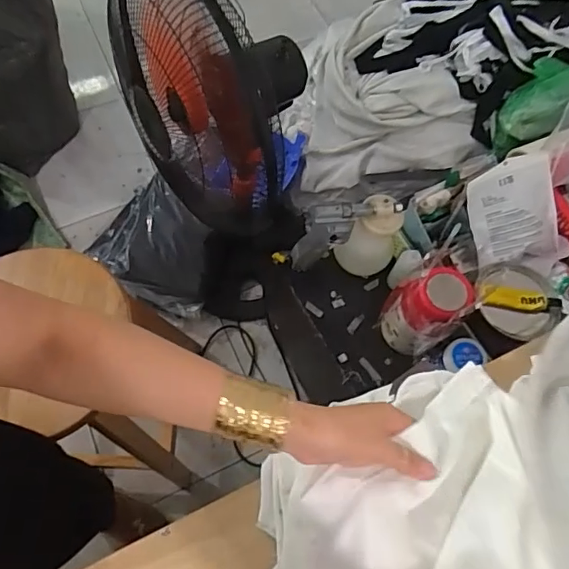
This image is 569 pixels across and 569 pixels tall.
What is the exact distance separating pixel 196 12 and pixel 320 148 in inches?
33.82

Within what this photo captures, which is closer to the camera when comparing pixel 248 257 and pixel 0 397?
pixel 0 397

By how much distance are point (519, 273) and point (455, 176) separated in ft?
0.654

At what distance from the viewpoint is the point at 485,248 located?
0.897 meters

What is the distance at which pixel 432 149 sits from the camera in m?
1.258

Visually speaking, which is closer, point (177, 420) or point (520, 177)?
point (177, 420)

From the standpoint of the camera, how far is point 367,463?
419 mm

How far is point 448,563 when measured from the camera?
16.46 inches

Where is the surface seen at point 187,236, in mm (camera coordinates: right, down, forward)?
(-248, -125, 1290)

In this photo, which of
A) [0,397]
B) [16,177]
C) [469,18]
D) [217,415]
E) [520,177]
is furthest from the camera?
[16,177]

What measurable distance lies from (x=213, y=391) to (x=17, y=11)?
3.699 ft

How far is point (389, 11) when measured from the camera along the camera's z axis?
1282mm

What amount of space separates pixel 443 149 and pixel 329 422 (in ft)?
3.302

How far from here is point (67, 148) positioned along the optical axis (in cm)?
158.0

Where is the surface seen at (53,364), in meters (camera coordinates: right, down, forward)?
(-0.163, 0.056, 0.360)

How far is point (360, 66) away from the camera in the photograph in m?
1.270

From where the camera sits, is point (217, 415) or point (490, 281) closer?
point (217, 415)

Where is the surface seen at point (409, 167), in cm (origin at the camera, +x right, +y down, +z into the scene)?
(31.6, -30.1, 129.8)

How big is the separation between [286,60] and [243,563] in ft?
2.141

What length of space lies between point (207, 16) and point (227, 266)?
0.824m

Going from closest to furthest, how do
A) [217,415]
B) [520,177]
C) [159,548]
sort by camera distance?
[217,415]
[159,548]
[520,177]

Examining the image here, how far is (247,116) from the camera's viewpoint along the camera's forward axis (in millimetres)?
802

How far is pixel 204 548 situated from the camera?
19.48 inches
